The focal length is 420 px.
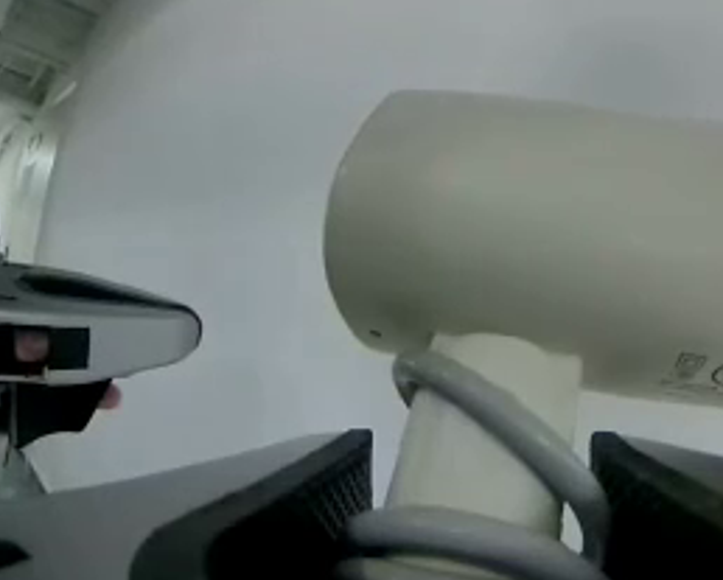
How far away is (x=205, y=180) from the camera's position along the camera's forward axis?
91.6 cm

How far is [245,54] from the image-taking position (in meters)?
0.903

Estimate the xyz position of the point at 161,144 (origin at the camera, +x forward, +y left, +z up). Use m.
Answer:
(1.126, 0.560, 0.378)

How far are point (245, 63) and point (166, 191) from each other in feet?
1.214

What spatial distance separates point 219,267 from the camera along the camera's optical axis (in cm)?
83.5

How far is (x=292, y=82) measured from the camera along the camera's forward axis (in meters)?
0.757

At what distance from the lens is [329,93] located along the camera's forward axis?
2.240ft

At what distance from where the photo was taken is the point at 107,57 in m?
1.857

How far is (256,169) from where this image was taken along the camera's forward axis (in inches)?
31.11

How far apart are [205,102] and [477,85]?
29.35 inches

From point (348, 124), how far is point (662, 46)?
45.9 cm

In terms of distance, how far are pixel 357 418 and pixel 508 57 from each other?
0.518 metres

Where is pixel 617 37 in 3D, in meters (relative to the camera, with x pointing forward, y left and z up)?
(0.372, -0.282, 0.292)

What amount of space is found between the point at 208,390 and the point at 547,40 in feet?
2.675

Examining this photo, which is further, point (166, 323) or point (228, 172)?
point (228, 172)

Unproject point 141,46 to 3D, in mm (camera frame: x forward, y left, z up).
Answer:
(1492, 904, 900)

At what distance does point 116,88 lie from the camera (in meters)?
1.590

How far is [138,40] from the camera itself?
1.545 m

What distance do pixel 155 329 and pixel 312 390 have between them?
1.495 feet
